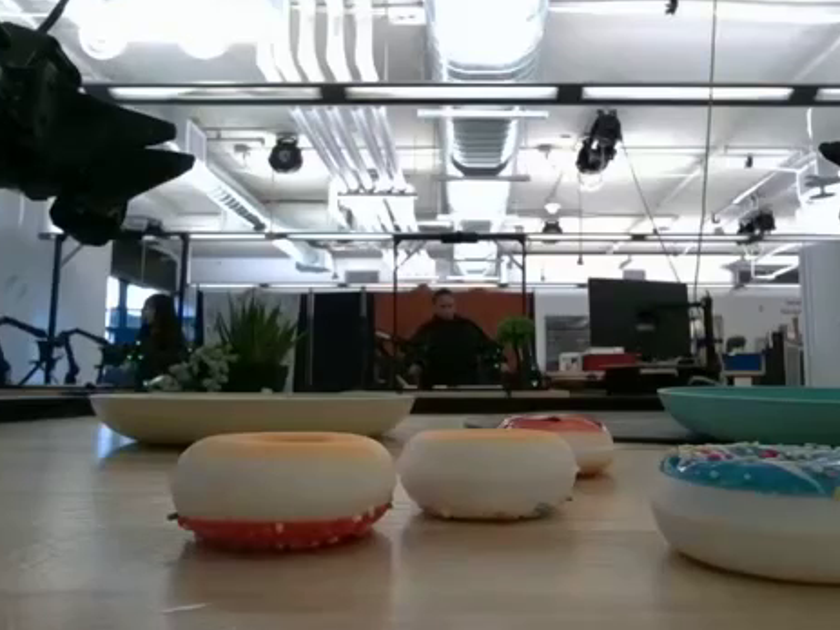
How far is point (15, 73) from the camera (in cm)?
35.7
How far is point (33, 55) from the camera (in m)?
0.394
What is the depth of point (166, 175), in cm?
41.9
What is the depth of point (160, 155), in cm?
42.1
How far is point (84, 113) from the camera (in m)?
0.376
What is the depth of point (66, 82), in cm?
43.0
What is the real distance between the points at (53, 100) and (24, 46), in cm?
6.3
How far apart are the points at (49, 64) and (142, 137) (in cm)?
10.3
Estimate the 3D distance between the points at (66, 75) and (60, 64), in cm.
0.9
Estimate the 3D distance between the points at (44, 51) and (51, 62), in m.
0.010
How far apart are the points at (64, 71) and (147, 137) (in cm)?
11.0
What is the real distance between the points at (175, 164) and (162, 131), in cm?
3.5
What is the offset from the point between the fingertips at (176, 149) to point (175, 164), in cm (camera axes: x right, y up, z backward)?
-0.8, -0.7, -1.3
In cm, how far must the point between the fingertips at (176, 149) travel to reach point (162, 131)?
2.0
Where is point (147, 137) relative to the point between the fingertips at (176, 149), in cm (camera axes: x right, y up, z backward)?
-0.7, 0.2, 2.3
